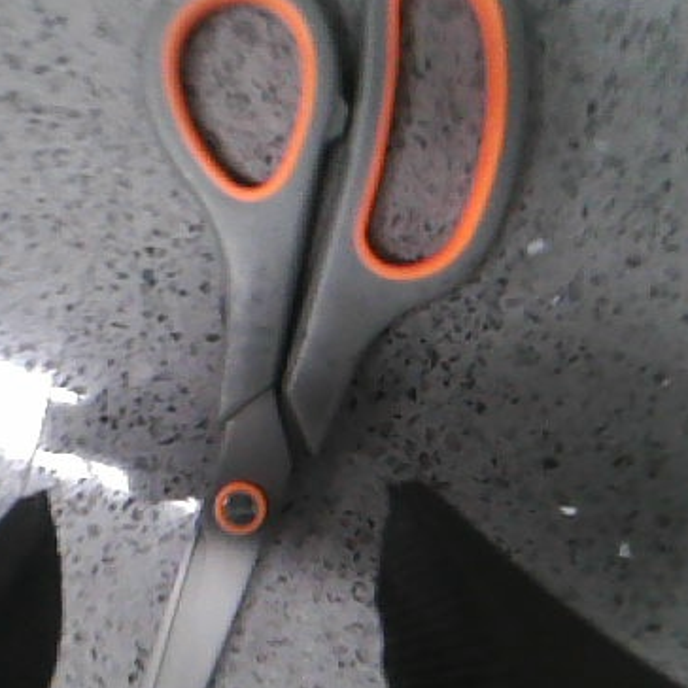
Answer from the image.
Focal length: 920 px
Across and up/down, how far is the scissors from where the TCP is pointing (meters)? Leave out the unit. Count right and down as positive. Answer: (0.018, -0.008)
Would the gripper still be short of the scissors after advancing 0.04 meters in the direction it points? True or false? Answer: True.
